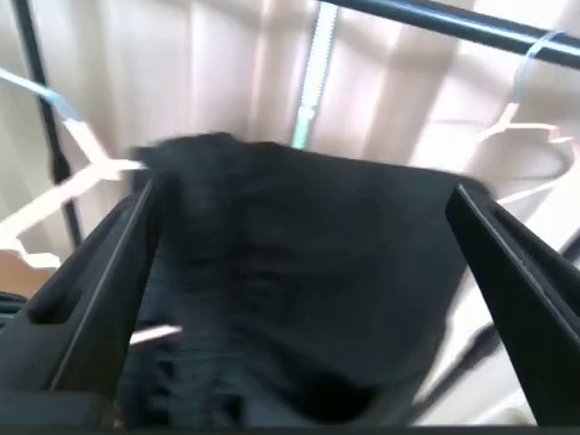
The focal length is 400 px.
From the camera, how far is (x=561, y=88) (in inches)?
19.42

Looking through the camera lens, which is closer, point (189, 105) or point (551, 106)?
point (551, 106)

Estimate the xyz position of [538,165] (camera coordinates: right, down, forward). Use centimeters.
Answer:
(35.6, -7.4, 56.8)

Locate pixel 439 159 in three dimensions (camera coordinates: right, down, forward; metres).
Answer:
(0.235, -0.091, 0.620)

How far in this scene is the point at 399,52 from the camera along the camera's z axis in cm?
52.9

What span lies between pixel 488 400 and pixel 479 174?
0.662 meters

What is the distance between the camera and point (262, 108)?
0.647 metres

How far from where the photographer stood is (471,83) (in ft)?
1.744

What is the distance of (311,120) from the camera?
0.649 meters

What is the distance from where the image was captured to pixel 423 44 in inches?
20.34

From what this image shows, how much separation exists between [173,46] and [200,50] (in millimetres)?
46

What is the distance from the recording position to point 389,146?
0.635m

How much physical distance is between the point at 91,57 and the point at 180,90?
16.2 cm

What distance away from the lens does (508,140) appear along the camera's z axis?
1.847 feet

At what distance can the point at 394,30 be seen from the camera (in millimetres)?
511

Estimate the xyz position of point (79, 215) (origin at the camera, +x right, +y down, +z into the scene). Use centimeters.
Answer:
(-52.6, -0.4, 95.6)

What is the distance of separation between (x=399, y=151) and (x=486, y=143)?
0.412 ft

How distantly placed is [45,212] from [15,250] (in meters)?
0.331

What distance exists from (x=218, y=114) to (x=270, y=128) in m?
0.094
